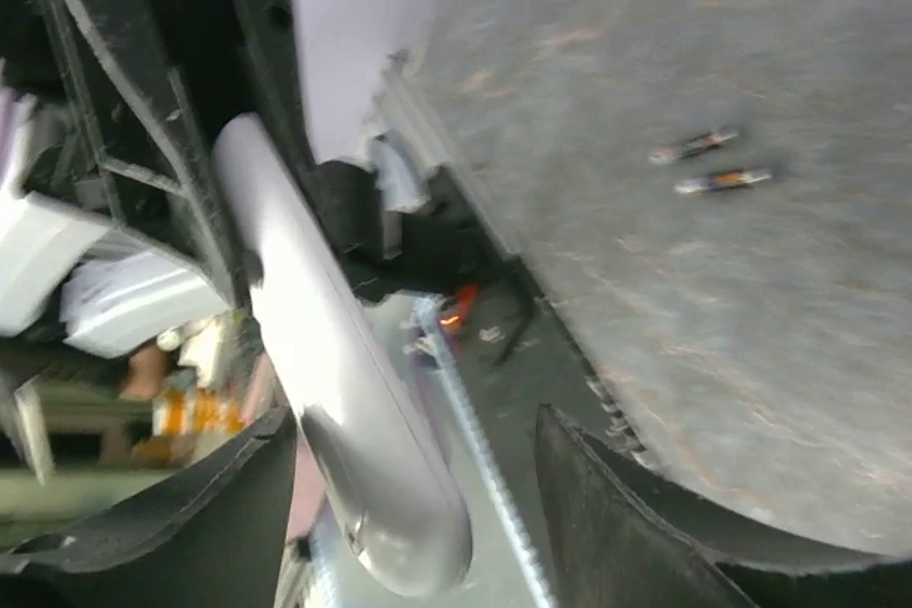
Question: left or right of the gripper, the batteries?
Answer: right

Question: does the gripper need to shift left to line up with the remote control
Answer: Yes.

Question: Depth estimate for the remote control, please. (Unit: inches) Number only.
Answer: 5.5

